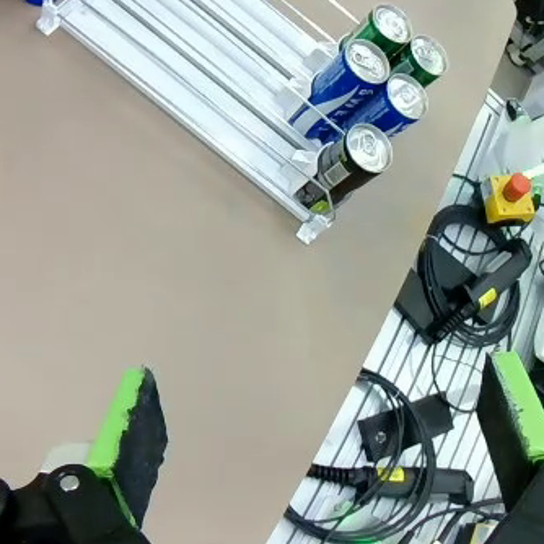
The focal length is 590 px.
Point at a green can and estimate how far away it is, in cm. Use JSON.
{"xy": [424, 59], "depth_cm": 60.5}
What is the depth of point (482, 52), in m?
0.90
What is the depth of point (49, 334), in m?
0.49
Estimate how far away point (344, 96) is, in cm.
58.7
